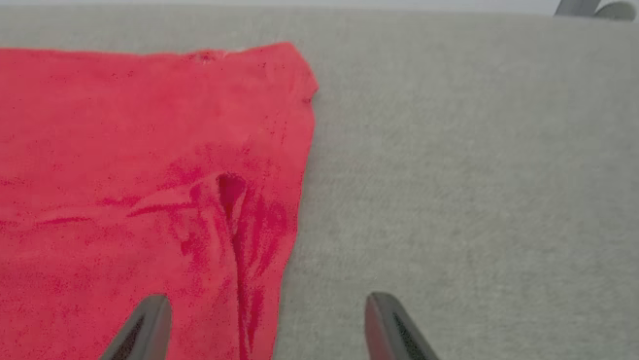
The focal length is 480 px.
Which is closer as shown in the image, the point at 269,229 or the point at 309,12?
the point at 269,229

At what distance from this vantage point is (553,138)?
0.27 metres

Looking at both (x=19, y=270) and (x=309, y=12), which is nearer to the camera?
(x=19, y=270)

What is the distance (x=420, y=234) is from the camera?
21.9 cm

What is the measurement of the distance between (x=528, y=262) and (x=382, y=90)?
0.398 ft

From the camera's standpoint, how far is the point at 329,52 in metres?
0.30

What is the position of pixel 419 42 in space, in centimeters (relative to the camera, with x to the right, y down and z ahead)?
(6.1, -8.5, 31.8)

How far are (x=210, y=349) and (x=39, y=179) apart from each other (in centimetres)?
12.6

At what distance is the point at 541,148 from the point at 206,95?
17.6 cm

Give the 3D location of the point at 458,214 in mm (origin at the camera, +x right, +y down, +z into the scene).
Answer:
(63, 17, 228)

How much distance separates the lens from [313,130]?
244mm

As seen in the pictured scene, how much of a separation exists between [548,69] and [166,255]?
9.74 inches

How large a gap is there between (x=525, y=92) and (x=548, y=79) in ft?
0.07

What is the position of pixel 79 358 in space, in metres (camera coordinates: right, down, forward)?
(-0.092, 0.068, 0.168)

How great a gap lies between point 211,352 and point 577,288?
6.03 inches

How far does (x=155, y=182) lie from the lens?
221mm

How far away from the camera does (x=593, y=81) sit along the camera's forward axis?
304mm

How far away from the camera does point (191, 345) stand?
0.571 feet

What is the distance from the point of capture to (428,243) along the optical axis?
0.22 metres

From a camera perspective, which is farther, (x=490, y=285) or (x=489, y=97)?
(x=489, y=97)

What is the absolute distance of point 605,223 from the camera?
23.4cm
